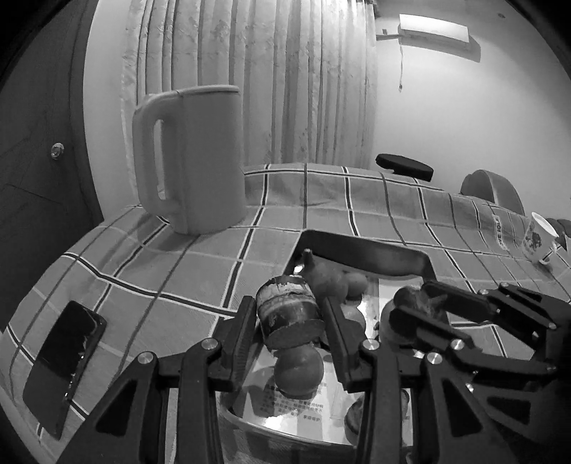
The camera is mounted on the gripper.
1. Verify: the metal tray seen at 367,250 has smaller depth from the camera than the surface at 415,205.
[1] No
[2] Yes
2
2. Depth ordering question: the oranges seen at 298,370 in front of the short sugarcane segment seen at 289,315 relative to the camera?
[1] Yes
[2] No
2
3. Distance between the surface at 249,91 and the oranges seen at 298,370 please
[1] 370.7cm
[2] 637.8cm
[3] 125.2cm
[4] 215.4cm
3
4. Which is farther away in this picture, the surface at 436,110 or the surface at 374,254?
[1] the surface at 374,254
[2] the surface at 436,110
2
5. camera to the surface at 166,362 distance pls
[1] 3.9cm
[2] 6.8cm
2
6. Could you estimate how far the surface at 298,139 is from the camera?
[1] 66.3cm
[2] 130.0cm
2
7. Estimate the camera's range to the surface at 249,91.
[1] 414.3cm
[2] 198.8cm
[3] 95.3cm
3
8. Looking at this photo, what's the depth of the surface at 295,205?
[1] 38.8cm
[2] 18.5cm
1
